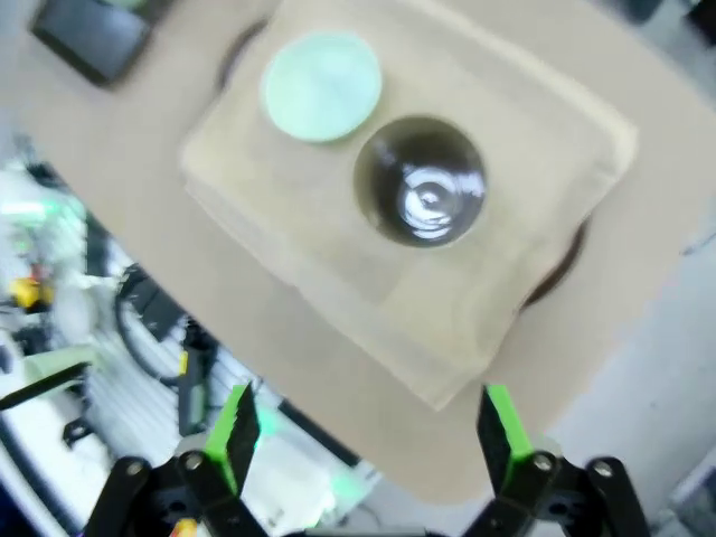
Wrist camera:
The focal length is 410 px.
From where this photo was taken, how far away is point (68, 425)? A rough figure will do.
The camera is 694 millimetres from point (68, 425).
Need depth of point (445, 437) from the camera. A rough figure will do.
About 423 millimetres.
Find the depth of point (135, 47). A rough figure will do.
435 millimetres, roughly.
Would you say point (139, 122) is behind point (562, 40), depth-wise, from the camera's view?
Yep.
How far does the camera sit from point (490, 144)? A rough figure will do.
The depth is 368 millimetres.
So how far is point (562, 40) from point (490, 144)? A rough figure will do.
Estimated: 152 millimetres.
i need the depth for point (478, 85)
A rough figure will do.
Approximately 361 millimetres.
